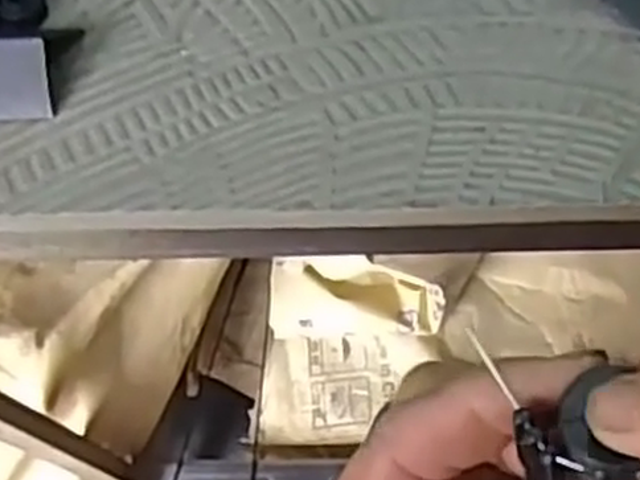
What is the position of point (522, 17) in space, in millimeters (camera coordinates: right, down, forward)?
(93, -102, 417)

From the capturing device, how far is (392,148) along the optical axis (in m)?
0.40

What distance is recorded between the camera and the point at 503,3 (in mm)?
423

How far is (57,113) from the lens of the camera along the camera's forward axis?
0.45 meters

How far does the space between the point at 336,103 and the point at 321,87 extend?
1.2cm

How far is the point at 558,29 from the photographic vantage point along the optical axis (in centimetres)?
40.8

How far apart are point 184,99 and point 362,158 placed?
90 millimetres

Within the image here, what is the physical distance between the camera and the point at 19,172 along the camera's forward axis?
43.8 cm

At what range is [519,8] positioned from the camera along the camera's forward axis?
0.42m

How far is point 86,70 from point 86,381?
0.58m

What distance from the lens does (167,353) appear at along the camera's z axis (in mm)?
1016

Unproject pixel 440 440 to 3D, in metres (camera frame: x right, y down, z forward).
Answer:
(0.023, 0.037, 0.178)

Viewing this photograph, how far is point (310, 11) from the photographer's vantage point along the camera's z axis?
446 millimetres

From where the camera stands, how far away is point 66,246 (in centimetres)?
48.1

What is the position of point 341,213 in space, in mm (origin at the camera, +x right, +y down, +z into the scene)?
(11, -11, 390)
